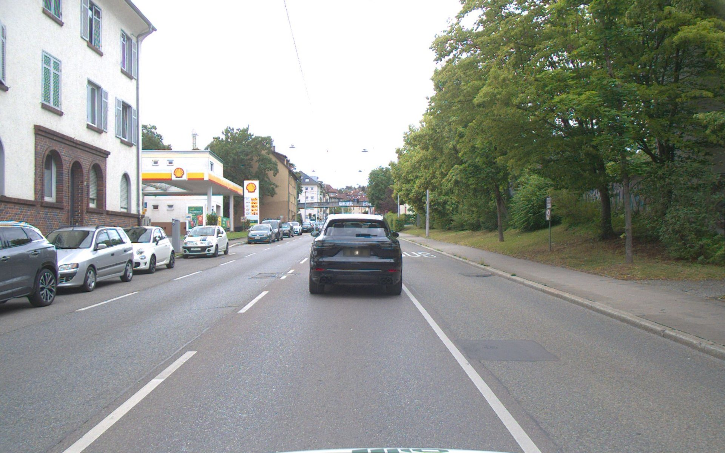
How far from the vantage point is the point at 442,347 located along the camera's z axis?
765 centimetres

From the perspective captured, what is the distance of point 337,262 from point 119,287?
21.7 feet

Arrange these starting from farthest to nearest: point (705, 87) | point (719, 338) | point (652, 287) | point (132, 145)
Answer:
point (132, 145)
point (705, 87)
point (652, 287)
point (719, 338)

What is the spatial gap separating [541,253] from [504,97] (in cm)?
605

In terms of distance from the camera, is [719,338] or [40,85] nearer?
[719,338]

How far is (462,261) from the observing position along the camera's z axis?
2375cm

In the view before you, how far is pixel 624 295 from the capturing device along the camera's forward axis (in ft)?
38.7

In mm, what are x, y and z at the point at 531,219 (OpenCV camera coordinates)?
(8931, -148, 33338)

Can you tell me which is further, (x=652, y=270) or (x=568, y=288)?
(x=652, y=270)

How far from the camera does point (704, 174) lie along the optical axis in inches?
693

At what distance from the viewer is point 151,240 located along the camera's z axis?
20.1 m

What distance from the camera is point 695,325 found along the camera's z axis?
8530 mm

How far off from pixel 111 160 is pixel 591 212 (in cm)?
2139

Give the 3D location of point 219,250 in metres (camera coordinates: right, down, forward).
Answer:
(-7.21, 1.27, 29.51)

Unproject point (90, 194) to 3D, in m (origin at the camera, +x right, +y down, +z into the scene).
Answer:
(-11.01, -1.08, 24.17)

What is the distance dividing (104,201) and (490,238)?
2057cm

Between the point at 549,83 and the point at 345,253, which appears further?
the point at 549,83

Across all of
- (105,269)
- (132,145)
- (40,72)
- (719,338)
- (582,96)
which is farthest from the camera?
(132,145)

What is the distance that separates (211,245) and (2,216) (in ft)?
37.1

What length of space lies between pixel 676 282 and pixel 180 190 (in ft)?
190

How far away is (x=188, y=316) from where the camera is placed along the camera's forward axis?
9.94 metres

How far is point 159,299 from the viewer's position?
41.1 ft

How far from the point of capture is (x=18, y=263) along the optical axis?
430 inches
